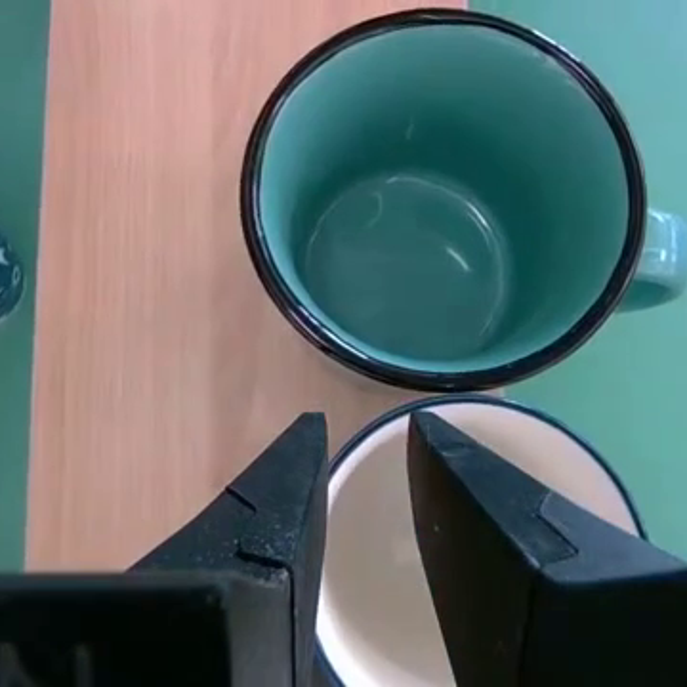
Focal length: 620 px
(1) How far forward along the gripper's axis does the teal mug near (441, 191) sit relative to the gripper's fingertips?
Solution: 16.7 cm
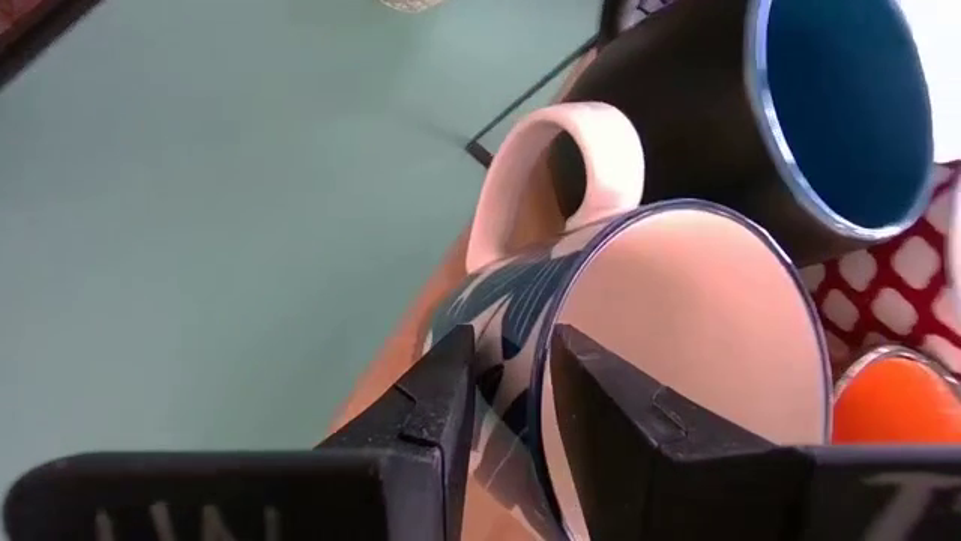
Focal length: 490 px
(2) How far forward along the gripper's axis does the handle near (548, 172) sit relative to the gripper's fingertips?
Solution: 4.3 cm
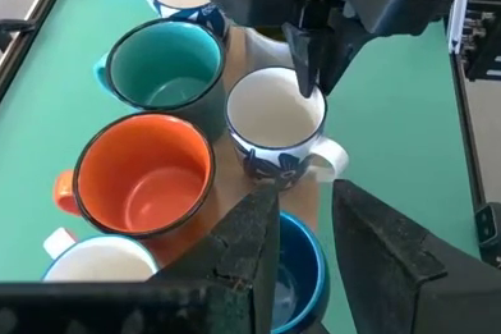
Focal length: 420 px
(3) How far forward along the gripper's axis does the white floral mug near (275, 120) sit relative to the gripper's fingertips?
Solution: 23.6 cm
